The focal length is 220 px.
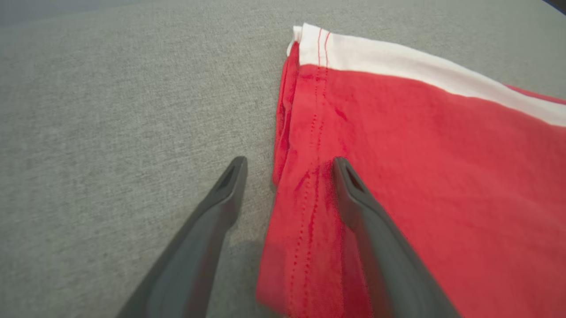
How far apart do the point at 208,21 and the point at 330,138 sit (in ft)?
0.444

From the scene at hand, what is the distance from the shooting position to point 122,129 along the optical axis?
0.363ft

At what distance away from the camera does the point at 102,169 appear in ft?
0.328

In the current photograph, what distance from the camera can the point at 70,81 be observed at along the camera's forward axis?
0.122 m

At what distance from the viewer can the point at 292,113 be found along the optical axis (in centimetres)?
11.8

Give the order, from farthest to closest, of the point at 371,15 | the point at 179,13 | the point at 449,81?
1. the point at 371,15
2. the point at 179,13
3. the point at 449,81

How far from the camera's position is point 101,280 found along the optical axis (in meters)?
0.081

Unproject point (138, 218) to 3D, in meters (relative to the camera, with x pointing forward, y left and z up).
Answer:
(0.092, 0.062, -0.029)

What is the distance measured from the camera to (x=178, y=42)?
0.485 ft

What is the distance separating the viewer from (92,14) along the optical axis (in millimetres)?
161

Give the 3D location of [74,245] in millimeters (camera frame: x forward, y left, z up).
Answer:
(85, 85, -39)

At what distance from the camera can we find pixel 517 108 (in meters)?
0.126

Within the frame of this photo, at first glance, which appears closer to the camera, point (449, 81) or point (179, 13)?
point (449, 81)

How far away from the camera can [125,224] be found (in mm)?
91

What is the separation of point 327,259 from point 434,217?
5.4 cm

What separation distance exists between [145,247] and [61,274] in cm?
3.3

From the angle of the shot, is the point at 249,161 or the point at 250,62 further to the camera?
the point at 250,62

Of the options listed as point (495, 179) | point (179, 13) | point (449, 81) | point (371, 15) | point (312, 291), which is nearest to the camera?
point (312, 291)

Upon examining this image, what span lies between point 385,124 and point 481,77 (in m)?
0.081

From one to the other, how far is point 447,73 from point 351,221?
122 mm

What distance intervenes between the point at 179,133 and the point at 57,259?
7.2 cm

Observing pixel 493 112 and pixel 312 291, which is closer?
pixel 312 291

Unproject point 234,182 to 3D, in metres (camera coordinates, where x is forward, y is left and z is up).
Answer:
(0.087, 0.019, -0.012)
